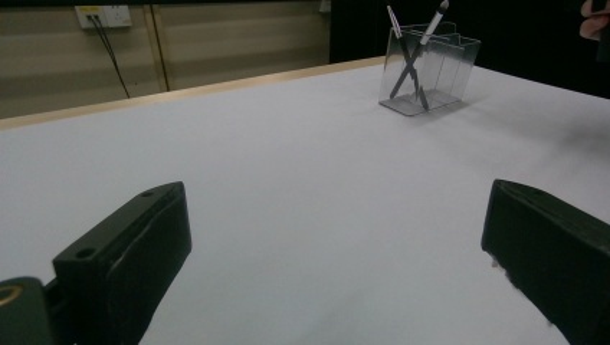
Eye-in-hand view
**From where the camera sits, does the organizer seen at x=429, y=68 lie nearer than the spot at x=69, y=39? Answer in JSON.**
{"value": true}

